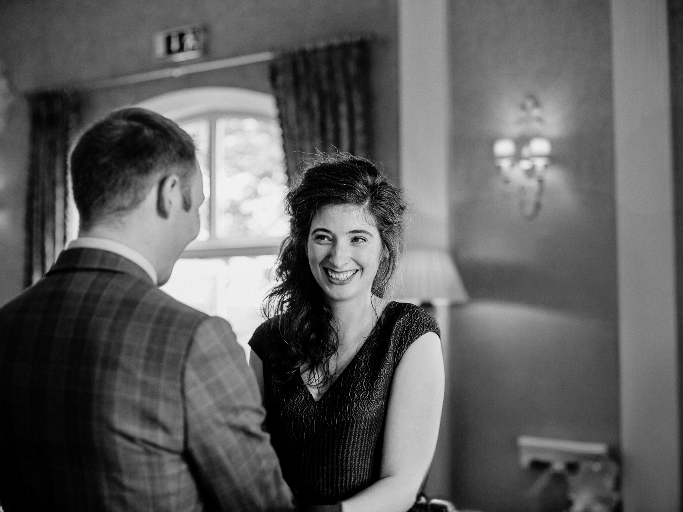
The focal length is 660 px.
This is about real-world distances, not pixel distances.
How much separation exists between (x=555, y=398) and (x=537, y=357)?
0.87 feet

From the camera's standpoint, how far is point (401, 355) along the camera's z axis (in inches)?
67.6

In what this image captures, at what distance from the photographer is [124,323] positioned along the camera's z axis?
106cm

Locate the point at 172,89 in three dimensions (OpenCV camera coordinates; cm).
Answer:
(-142, -141, 559)

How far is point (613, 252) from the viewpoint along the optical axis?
3990 mm

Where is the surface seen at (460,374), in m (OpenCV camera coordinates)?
(0.78, 0.78, 4.36)

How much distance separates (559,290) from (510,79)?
1.41 metres

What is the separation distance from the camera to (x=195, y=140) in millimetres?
1316

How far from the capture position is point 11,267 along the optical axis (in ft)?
20.5

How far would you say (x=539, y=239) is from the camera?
4.18 meters

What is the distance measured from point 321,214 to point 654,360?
2.85m

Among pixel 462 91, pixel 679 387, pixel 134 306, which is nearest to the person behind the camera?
pixel 134 306

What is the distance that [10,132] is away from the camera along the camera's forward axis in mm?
6380

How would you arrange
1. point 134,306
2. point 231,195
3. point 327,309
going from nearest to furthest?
point 134,306
point 327,309
point 231,195

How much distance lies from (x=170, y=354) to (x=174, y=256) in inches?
8.3

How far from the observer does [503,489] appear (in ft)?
13.8

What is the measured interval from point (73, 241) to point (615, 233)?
354cm

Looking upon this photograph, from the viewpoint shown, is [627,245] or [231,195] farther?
[231,195]

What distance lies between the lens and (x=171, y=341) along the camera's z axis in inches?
41.8

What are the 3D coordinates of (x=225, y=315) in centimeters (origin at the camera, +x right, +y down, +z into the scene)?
(-98, 51, 560)

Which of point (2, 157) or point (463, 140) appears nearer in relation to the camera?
point (463, 140)

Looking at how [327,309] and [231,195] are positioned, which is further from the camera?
[231,195]

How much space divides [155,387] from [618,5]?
13.0 feet
